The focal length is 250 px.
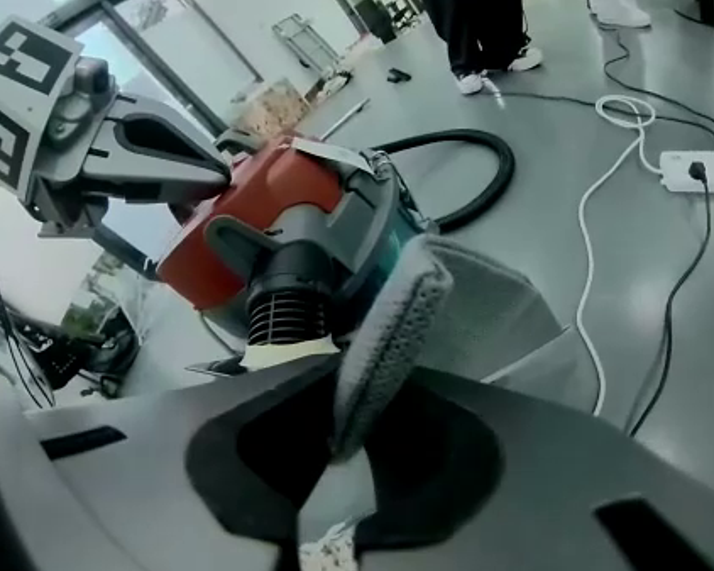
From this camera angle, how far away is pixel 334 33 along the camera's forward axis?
8.860 ft

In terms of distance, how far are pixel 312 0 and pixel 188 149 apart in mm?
4580

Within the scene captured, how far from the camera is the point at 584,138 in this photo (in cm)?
44.2

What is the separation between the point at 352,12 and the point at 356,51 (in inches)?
50.49

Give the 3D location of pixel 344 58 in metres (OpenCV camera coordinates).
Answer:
(-0.170, -3.112, 2.677)

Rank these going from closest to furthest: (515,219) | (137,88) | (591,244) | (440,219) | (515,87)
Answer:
1. (591,244)
2. (515,219)
3. (440,219)
4. (515,87)
5. (137,88)

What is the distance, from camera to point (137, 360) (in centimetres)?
148.6

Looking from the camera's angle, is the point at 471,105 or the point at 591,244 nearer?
the point at 591,244

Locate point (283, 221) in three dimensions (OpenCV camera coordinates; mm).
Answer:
(-58, -49, 192)

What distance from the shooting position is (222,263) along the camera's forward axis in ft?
0.62

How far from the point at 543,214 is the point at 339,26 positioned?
14.955 feet

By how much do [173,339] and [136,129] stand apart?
1450 millimetres

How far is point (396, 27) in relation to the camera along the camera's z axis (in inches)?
123.63

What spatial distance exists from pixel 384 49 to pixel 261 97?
1634 mm

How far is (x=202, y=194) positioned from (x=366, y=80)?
240.1 centimetres

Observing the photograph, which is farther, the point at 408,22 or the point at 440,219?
the point at 408,22

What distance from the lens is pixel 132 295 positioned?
1603 millimetres

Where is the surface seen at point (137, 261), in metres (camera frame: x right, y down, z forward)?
(-1.709, -0.109, 1.638)

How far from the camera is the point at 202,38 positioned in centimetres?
175.2

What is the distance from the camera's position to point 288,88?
2.26 meters

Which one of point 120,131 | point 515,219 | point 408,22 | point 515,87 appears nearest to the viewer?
point 120,131

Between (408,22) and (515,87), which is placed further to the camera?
(408,22)

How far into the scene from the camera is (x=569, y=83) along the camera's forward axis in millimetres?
521
